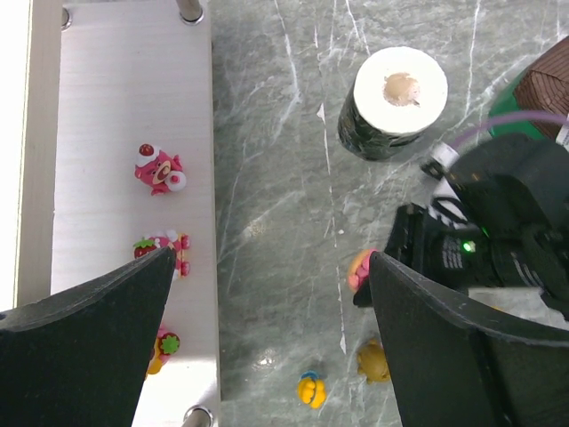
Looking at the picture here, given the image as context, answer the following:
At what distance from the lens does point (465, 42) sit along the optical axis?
486 mm

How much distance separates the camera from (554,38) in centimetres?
48.7

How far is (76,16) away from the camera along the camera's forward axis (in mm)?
416

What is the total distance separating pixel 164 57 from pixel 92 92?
0.093m

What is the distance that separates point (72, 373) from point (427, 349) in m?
0.086

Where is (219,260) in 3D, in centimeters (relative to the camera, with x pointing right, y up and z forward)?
(-8.2, -5.7, 44.5)

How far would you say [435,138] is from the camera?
467 millimetres

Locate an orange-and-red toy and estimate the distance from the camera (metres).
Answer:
(164, 345), 0.347 metres

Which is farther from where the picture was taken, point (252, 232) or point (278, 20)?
point (278, 20)

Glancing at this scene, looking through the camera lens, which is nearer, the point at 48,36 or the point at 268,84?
the point at 48,36

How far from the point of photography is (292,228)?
451 millimetres

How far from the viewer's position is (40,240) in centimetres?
11.6

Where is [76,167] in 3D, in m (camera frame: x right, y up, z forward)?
(-0.235, 0.055, 0.393)

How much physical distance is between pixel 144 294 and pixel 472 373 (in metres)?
0.101

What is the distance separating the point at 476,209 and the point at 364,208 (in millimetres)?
209

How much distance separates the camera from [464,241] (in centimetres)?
29.7

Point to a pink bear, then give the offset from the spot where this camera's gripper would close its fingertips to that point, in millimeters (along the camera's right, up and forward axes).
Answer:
(160, 169), offset (-118, 64, 200)

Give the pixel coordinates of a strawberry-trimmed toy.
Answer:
[164, 242]

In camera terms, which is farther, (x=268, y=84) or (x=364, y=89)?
(x=268, y=84)

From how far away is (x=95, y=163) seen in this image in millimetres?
394
